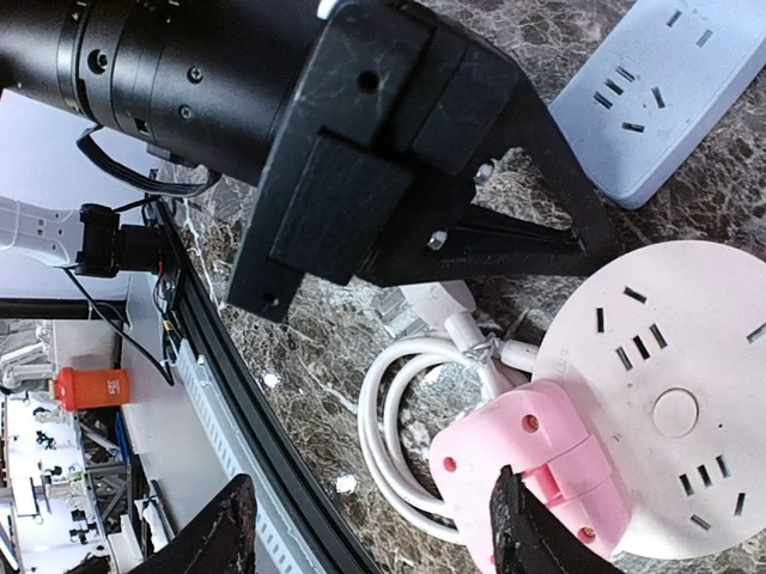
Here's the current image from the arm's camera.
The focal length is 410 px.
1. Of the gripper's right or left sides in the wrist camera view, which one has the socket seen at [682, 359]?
Right
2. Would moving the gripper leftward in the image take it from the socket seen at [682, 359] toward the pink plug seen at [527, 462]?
Yes
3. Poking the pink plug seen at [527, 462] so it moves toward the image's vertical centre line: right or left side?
Right
